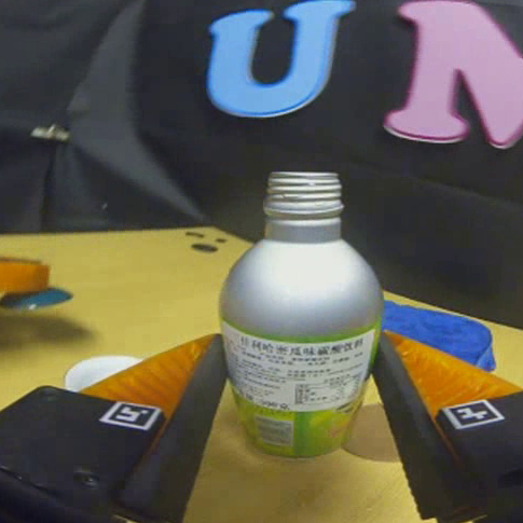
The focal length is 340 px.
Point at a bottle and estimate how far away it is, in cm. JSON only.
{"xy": [300, 292], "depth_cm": 10.2}
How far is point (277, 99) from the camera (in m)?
0.561
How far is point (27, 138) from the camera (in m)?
0.605
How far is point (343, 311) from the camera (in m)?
0.102
